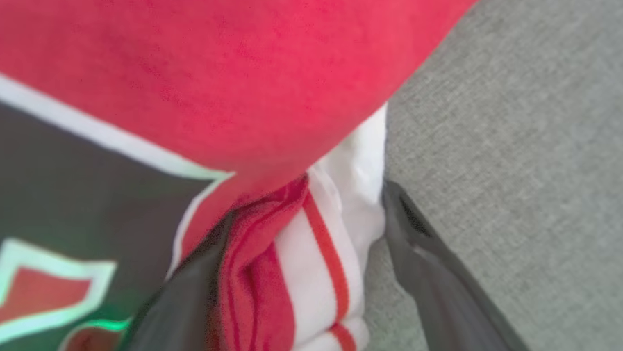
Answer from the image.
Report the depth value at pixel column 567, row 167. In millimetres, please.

100mm

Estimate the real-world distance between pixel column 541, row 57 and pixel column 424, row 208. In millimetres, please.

58mm

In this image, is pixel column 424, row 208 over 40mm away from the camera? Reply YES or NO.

YES

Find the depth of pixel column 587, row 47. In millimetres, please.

98mm

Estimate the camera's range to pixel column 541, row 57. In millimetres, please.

98mm

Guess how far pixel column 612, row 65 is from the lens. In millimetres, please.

99mm

